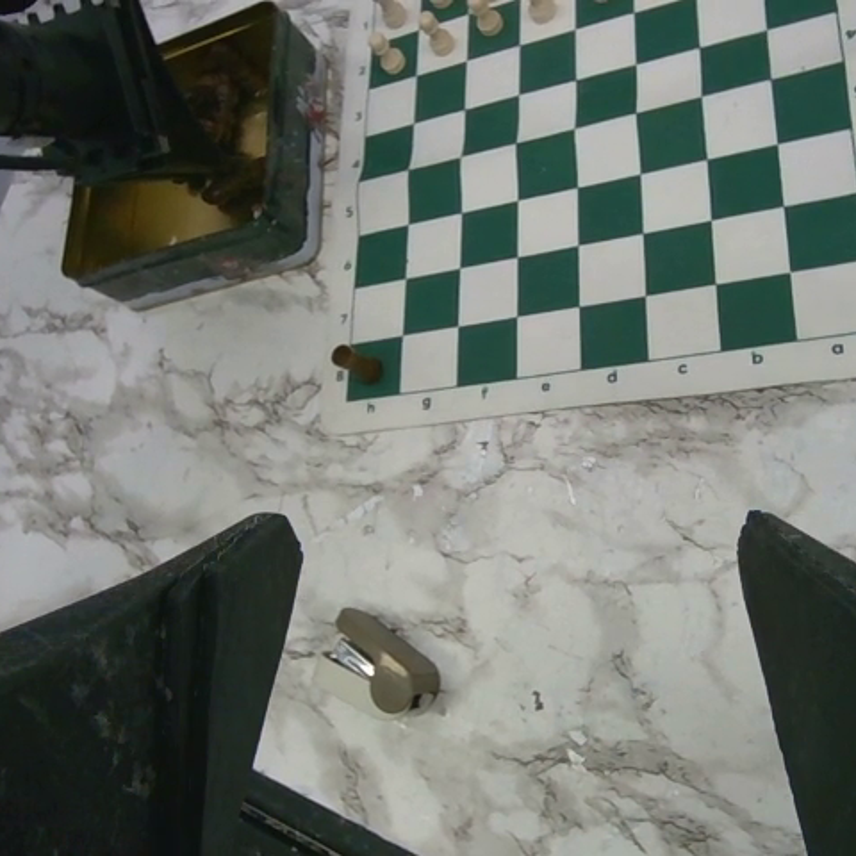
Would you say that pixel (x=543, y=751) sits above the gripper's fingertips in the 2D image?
No.
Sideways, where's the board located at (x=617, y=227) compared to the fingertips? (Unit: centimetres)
4.8 centimetres to the right.
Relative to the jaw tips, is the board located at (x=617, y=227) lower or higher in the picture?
Higher.
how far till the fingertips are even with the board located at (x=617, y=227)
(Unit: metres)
0.282 metres.
